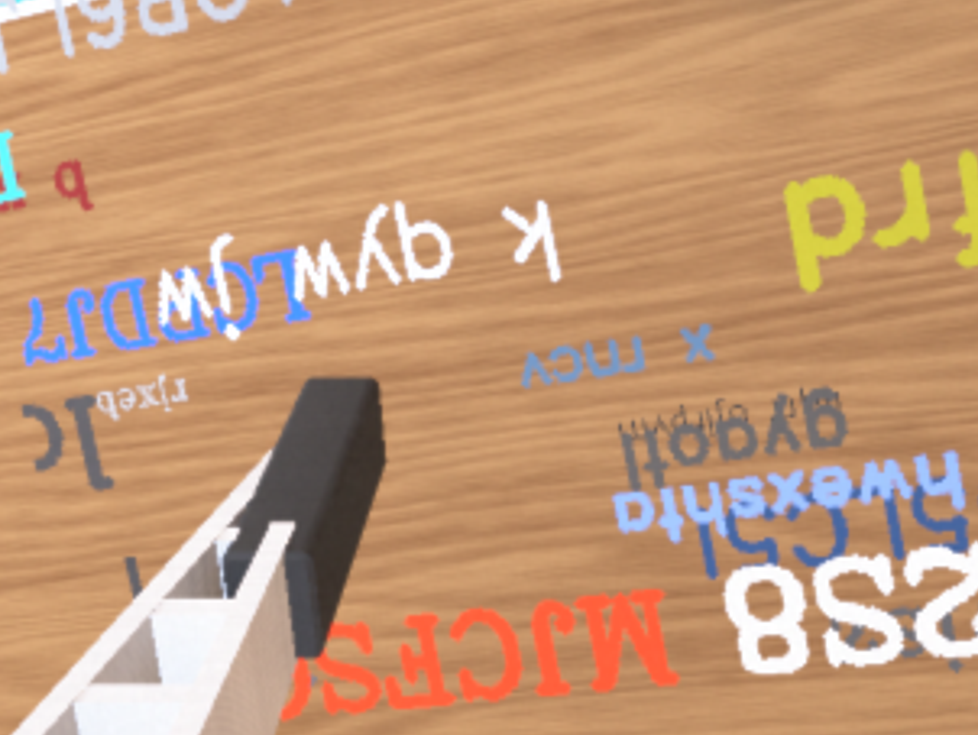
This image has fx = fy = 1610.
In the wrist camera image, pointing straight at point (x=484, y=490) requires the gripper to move down.
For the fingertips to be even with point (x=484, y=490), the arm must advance 0.246 m.
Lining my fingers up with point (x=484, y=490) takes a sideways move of 0.061 m left.
